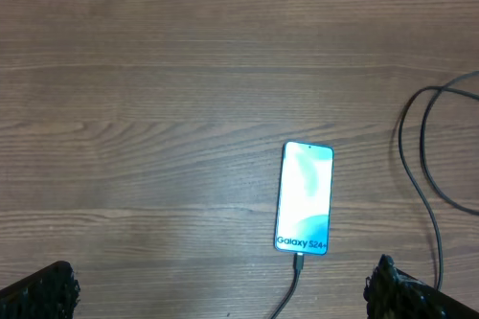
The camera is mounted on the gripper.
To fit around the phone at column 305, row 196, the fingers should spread 0.074 m.
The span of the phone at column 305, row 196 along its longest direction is 0.156 m.
